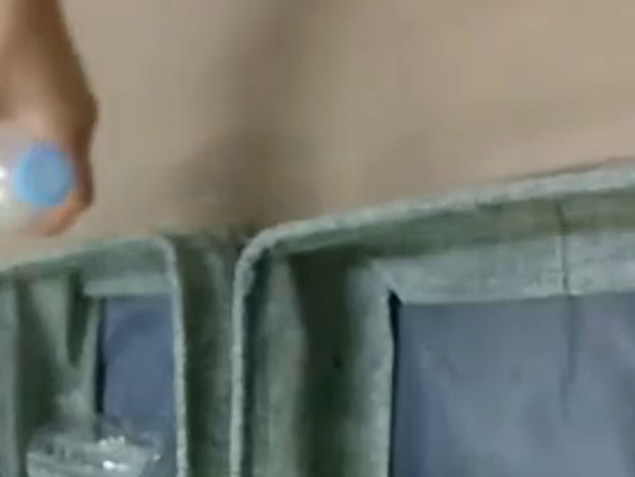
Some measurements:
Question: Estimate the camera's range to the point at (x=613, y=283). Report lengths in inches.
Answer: Around 13.7 inches.

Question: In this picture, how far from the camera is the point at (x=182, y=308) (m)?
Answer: Around 0.435 metres.

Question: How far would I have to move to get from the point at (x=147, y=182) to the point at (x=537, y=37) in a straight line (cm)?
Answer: Around 37.1 centimetres.

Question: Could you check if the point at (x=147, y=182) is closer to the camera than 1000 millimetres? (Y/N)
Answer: Y.

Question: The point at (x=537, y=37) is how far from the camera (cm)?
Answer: Around 41.1 centimetres.

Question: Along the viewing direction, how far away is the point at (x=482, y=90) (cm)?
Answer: Around 43.4 centimetres.

